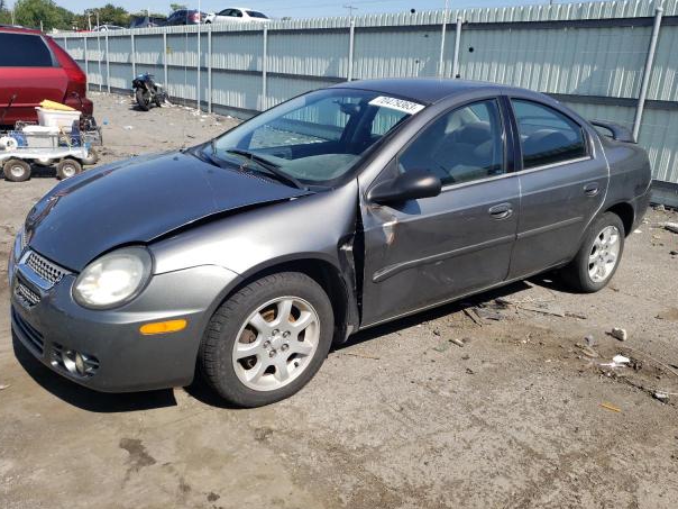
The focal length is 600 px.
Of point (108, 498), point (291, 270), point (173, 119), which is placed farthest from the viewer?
point (173, 119)

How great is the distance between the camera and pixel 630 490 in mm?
2676

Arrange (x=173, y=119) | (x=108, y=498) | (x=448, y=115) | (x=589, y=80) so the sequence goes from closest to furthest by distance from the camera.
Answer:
(x=108, y=498) → (x=448, y=115) → (x=589, y=80) → (x=173, y=119)

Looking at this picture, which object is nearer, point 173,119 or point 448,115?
point 448,115

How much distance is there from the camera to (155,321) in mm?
2636

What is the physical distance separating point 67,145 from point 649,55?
25.9 feet

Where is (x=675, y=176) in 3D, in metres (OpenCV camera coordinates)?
(4.56, -1.05, 8.11)

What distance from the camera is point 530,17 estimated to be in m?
9.20

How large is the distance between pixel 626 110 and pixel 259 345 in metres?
7.50

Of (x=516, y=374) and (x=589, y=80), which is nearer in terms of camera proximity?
(x=516, y=374)

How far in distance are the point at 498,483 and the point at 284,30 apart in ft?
45.3

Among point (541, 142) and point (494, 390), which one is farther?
point (541, 142)

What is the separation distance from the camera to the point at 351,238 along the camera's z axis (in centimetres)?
318

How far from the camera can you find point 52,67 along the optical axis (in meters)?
8.71

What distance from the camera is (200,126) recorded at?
15.5 meters

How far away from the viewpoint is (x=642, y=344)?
4.19 meters

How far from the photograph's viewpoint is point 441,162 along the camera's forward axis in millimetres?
3615

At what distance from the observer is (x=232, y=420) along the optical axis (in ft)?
9.85

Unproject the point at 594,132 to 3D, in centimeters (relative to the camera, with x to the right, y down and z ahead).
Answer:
(200, -96, 469)

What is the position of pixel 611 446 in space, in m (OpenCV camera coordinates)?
(1.35, 0.95, 2.99)

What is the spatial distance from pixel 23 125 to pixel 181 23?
23.0 meters

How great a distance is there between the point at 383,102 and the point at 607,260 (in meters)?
2.53

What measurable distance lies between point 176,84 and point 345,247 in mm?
18144
